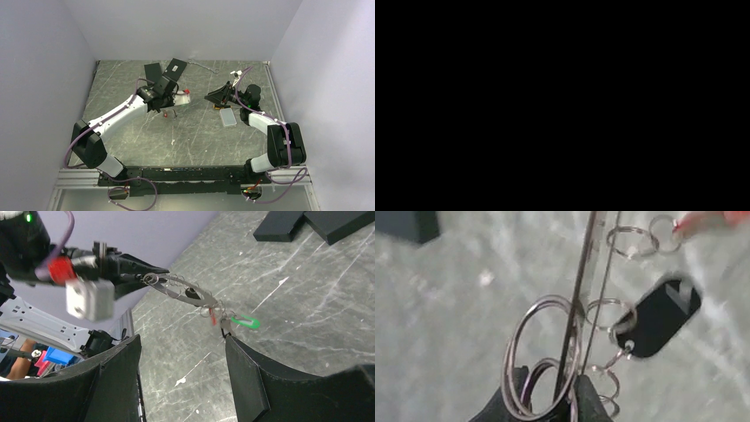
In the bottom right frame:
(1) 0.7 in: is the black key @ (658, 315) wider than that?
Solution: yep
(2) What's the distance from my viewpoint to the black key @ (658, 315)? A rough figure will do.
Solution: around 13 in
